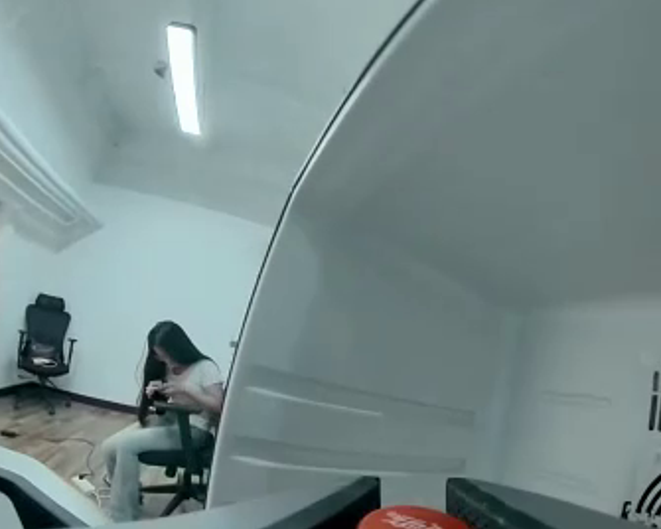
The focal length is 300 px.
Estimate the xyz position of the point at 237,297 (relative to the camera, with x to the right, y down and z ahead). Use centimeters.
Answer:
(-109.7, 35.8, 359.6)

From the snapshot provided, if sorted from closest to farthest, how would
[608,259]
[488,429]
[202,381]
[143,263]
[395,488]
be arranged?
1. [608,259]
2. [395,488]
3. [488,429]
4. [202,381]
5. [143,263]

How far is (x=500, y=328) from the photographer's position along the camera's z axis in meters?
0.216

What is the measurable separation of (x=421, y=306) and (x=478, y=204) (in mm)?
95

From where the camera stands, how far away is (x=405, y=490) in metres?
0.171

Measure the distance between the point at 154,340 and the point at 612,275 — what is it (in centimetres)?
176.5

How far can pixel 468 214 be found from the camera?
13.4cm

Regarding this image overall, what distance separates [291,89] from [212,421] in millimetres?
2844

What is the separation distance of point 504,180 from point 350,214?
0.088 metres

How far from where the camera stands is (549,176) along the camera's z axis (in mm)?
93

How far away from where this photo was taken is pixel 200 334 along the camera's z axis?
3.364 metres

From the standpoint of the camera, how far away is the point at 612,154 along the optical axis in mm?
71

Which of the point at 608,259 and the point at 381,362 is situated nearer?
the point at 608,259

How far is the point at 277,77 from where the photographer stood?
2746 millimetres

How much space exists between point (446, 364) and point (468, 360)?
0.072 ft

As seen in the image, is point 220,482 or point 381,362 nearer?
point 220,482

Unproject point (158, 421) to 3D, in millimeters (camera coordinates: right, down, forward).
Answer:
(-980, 785, 1456)

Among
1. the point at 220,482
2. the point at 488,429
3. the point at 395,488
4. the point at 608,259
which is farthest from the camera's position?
the point at 488,429

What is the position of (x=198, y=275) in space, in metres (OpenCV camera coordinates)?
(-1.545, 0.089, 3.557)

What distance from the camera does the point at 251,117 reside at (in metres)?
3.313

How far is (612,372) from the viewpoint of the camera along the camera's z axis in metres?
0.131

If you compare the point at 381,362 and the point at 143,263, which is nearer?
the point at 381,362

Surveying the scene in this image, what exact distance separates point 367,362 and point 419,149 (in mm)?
131
